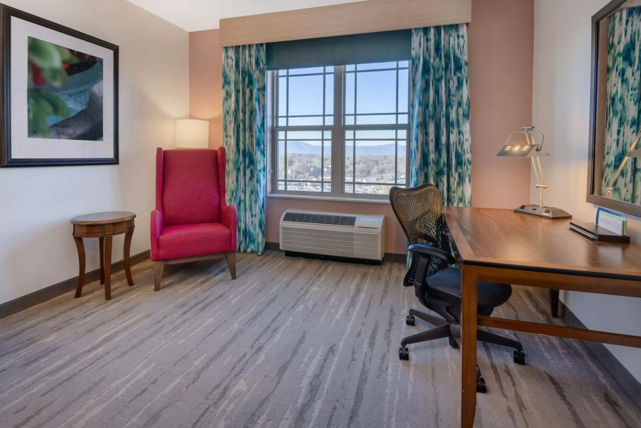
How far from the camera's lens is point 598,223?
1894 mm

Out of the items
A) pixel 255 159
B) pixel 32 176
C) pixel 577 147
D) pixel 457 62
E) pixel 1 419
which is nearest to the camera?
pixel 1 419

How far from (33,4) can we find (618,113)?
3947 millimetres

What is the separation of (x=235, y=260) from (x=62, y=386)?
91.1 inches

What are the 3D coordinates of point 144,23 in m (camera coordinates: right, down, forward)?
(-1.86, -2.02, 3.86)

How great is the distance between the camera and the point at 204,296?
3.06m

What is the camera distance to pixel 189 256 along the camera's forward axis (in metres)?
3.30

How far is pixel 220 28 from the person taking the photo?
4.29 metres

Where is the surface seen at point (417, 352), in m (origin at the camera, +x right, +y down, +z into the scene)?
(0.58, 0.83, 2.17)

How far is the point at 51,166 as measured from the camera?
2.94 meters

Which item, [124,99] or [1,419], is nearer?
[1,419]

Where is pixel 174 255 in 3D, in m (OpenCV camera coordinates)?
(-1.30, 0.37, 3.22)

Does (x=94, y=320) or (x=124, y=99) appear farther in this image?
(x=124, y=99)

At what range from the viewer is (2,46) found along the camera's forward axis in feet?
8.32

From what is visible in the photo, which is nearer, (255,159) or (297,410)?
(297,410)

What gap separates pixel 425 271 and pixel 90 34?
138 inches

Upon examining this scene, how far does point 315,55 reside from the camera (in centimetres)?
407

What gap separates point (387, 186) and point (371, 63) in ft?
4.49

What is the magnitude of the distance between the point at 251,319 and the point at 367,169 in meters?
2.30

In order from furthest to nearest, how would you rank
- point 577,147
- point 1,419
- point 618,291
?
point 577,147, point 1,419, point 618,291

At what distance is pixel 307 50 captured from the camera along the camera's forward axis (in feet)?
13.4

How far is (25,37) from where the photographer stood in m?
2.69

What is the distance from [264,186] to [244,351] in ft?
8.34
